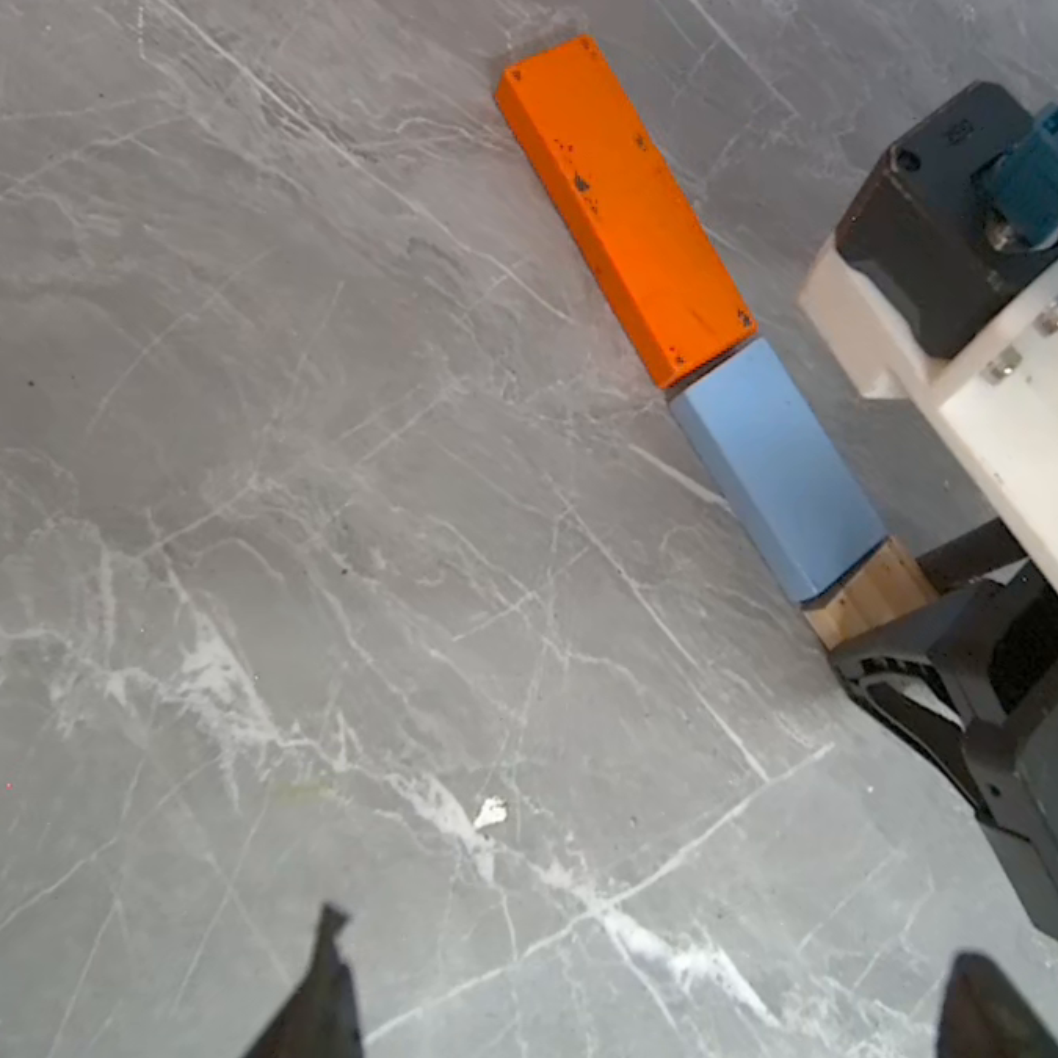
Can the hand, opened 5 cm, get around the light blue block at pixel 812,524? Yes
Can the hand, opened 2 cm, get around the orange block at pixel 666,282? No
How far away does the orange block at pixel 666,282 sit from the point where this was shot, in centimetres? ~27.8 cm
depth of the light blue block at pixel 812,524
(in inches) ~10.8 in
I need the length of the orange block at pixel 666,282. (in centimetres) ~9.0 cm
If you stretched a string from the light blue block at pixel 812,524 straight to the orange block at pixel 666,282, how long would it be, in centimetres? ~7.0 cm
